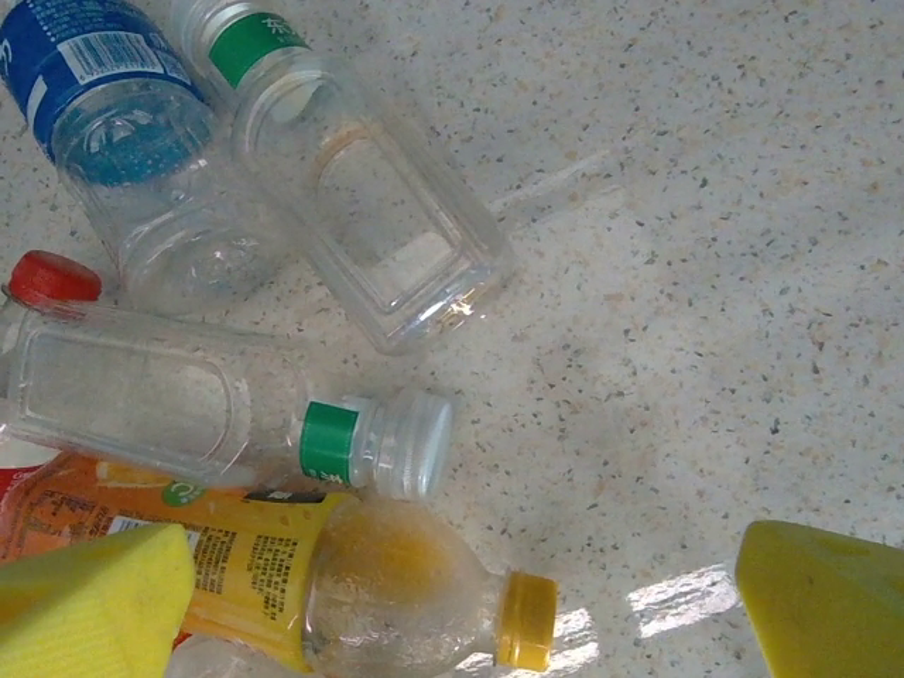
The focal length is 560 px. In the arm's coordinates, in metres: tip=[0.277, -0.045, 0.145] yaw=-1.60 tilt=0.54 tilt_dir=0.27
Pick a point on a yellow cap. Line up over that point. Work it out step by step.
Yellow cap: at (527, 622)
Where the gripper would land: (519, 446)
Error right in the picture: about 0.005 m
Error up in the picture: about -0.052 m
Picture right, in the arm's axes = (cos(yaw), sin(yaw)) = (cos(-1.60), sin(-1.60)) = (-0.029, -1.000)
Picture up, in the arm's axes = (-sin(yaw), cos(yaw)) = (1.000, -0.029)
Move = error right * picture right + error up * picture up = 0.005 * (-0.029, -1.000) + (-0.052) * (1.000, -0.029) = (-0.052, -0.003) m
New position = tip + move = (0.277, -0.045) + (-0.052, -0.003) = (0.225, -0.048) m
Length of the move = sqrt((-0.052)^2 + (-0.003)^2) = 0.052 m
Lined up already (within 0.02 m)? 0.052 >= 0.02, so no
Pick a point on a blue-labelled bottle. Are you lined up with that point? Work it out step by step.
Blue-labelled bottle: at (115, 99)
Where the gripper would land: (519, 446)
Error right in the picture: about -0.138 m
Error up in the picture: about 0.131 m
Picture right, in the arm's axes = (cos(yaw), sin(yaw)) = (cos(-1.60), sin(-1.60)) = (-0.029, -1.000)
Picture up, in the arm's axes = (-sin(yaw), cos(yaw)) = (1.000, -0.029)
Move = error right * picture right + error up * picture up = -0.138 * (-0.029, -1.000) + 0.131 * (1.000, -0.029) = (0.135, 0.134) m
New position = tip + move = (0.277, -0.045) + (0.135, 0.134) = (0.412, 0.089) m
Length of the move = sqrt(0.135^2 + 0.134^2) = 0.190 m
Lined up (within 0.02 m)? 0.190 >= 0.02, so no
